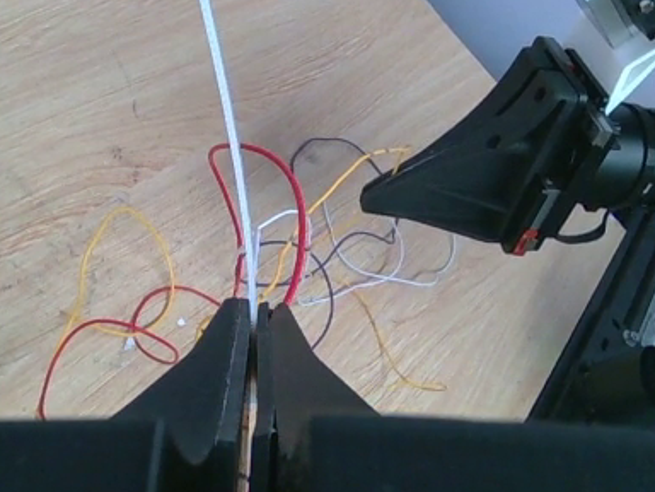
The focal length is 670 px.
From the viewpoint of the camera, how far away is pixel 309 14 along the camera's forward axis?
2.060 feet

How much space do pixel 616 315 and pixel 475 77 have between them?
0.924ft

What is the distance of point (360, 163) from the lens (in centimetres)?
57.7

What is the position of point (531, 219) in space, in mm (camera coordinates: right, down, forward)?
(109, -14, 375)

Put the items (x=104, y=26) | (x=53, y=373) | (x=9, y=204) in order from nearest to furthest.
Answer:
(x=53, y=373), (x=9, y=204), (x=104, y=26)

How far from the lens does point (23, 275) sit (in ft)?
1.219

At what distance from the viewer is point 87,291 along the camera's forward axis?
1.281 feet

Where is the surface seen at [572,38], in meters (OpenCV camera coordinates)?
(0.126, -0.107, 0.360)

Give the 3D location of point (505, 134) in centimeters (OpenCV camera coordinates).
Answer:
(9.1, -5.8, 35.8)

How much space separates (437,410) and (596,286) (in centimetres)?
27.5

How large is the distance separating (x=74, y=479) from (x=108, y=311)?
382mm

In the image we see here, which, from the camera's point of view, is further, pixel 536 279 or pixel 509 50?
pixel 509 50

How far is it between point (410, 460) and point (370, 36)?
0.669 m

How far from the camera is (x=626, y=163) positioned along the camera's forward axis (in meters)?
0.361

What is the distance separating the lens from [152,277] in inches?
16.51

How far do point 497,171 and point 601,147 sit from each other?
0.176 feet

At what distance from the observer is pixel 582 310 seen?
2.174 feet

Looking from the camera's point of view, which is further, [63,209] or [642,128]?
[63,209]

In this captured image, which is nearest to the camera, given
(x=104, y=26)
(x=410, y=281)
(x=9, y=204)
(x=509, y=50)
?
(x=9, y=204)

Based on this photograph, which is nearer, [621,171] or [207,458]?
[207,458]

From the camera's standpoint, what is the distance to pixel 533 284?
63.6cm

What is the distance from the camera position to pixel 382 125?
61.5 centimetres

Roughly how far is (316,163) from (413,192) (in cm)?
17.4
